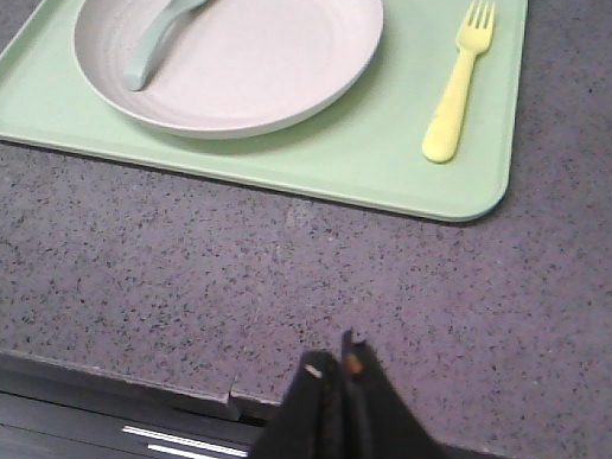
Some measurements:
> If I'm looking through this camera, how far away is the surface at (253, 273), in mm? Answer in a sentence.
Looking through the camera, the surface at (253, 273) is about 348 mm away.
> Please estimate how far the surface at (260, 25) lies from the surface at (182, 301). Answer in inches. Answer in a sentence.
The actual distance between the surface at (260, 25) and the surface at (182, 301) is close to 9.4 in.
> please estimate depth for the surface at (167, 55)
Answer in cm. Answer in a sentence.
The camera is separated from the surface at (167, 55) by 44.9 cm.
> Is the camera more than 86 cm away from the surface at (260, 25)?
No
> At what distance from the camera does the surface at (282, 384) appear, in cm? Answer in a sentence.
The range from the camera to the surface at (282, 384) is 31.1 cm.
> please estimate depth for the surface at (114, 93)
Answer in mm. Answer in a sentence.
The range from the camera to the surface at (114, 93) is 410 mm.
